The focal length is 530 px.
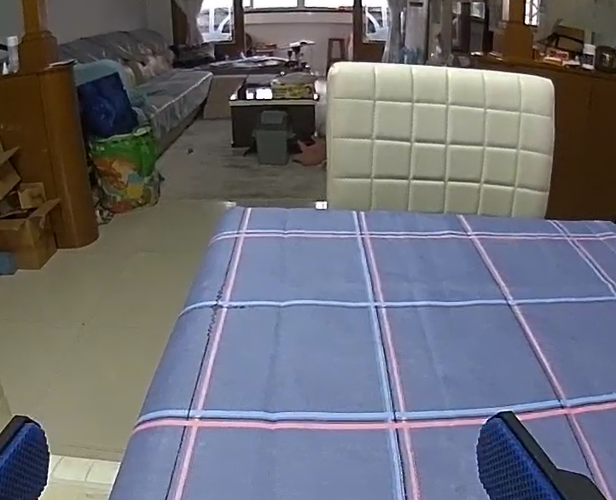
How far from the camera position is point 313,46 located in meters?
5.541

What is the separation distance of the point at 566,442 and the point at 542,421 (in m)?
0.030

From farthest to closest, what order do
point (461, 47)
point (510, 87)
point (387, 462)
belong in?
point (461, 47), point (510, 87), point (387, 462)

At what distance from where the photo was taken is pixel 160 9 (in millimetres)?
5369

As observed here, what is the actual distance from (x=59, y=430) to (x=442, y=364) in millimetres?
1269

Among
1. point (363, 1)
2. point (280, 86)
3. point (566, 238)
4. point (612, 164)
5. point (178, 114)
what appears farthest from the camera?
point (363, 1)

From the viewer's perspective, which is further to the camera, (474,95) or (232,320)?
(474,95)

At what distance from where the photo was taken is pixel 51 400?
4.684 feet

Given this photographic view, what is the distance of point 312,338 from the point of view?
484 millimetres

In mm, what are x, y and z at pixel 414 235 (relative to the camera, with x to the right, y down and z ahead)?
(140, -19, 686)

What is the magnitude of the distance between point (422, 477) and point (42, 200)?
7.463ft

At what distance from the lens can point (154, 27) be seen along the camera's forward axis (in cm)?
542.5

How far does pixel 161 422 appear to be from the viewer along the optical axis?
0.381 meters

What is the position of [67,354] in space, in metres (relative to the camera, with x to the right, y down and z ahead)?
(-0.813, 0.351, 1.634)

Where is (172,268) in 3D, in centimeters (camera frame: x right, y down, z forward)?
(-57.0, 7.5, 217.9)

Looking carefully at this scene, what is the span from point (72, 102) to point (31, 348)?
1149 millimetres

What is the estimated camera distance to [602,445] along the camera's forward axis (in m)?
0.353

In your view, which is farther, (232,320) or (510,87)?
(510,87)

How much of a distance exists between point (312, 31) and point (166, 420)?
571.1 cm

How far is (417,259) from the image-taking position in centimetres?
62.6

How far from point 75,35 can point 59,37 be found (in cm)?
29.6

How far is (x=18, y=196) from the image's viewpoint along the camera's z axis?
2.105 meters

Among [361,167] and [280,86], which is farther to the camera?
[280,86]
